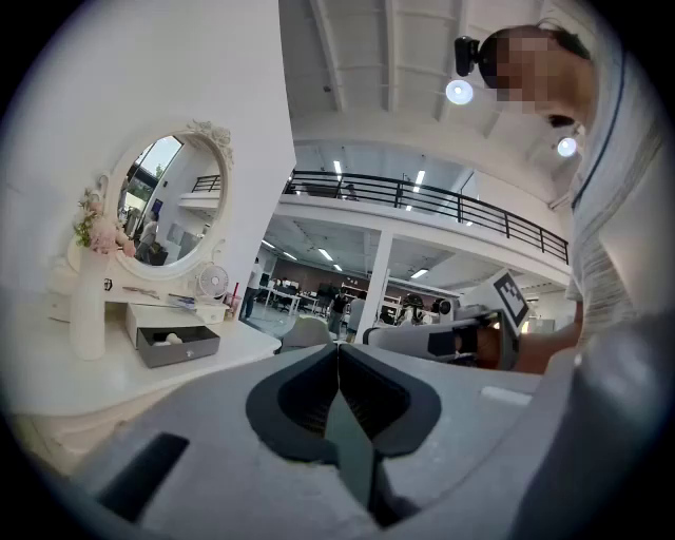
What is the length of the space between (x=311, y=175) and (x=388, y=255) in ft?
9.786

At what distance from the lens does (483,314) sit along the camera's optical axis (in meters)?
0.112

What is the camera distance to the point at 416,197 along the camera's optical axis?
11.010ft

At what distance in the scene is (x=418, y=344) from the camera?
11.3 centimetres

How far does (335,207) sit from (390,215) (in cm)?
106.1

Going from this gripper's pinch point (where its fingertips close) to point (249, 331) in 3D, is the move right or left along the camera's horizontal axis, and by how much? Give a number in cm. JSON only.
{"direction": "left", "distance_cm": 46.9}

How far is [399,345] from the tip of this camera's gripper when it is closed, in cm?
4.3

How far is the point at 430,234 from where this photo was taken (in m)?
2.685

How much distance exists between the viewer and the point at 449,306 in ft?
0.566

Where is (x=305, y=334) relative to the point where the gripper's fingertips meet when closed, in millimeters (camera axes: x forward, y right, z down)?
(1216, -294, 552)

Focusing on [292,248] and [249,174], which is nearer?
[249,174]

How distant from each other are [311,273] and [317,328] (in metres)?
4.603

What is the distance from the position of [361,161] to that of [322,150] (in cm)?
117.5

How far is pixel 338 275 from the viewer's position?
5.898 metres

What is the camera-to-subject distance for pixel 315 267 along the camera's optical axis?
595.3 centimetres

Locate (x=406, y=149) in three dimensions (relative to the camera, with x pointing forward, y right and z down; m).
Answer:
(3.282, 1.721, -2.942)

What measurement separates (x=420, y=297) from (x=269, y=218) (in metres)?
2.679

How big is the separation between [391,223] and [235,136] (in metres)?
2.717

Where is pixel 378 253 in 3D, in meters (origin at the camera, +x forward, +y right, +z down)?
(2.756, 0.711, -0.227)

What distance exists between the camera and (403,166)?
3.693m

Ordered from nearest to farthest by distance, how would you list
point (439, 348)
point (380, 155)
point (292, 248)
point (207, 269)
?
point (439, 348) < point (207, 269) < point (380, 155) < point (292, 248)

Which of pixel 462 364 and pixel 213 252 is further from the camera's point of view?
pixel 213 252

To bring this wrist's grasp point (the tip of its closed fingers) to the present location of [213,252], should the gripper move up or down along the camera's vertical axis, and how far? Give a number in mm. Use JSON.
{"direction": "up", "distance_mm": 124}

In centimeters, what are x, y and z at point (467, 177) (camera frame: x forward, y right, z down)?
(334.5, 359.3, -246.1)

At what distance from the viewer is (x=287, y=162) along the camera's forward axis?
1116 mm

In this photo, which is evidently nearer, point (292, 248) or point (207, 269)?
point (207, 269)

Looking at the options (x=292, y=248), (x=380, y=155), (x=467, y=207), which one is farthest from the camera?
(x=292, y=248)
